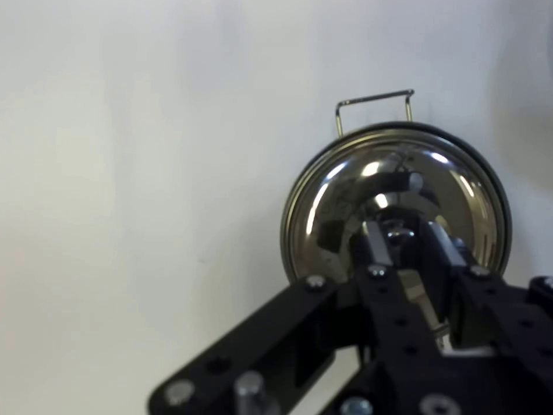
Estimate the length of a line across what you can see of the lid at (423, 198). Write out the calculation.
Real size ≈ 9.3 cm
Edges: (286, 206), (504, 194)
Size in the image = sqrt((504 - 286)^2 + (206 - 194)^2) = 218 px
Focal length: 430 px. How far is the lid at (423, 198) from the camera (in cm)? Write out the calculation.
Depth = focal length * real size / size in the image = 430 * 9.3 / 218 = 18.3 cm
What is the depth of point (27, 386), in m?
0.239
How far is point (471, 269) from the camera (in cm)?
13.0
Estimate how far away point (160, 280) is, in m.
0.227
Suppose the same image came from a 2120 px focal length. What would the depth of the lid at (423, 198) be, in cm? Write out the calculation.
Depth = focal length * real size / size in the image = 2120 * 9.3 / 218 = 90.4 cm
